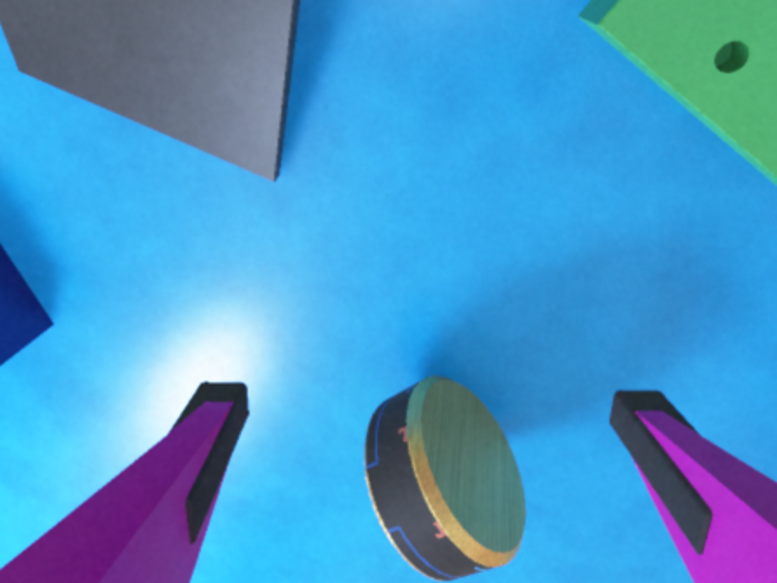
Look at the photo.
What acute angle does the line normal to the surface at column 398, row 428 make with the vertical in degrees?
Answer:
Around 76 deg.
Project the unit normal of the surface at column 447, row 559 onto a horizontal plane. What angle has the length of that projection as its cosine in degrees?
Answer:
Around 87 deg.
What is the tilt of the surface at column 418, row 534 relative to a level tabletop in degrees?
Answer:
Around 18 deg.
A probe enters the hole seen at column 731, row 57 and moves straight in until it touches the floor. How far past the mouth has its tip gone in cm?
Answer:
Around 1.2 cm.
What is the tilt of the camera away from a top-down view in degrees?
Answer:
Around 35 deg.
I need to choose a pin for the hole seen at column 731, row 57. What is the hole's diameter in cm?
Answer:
Around 0.9 cm.
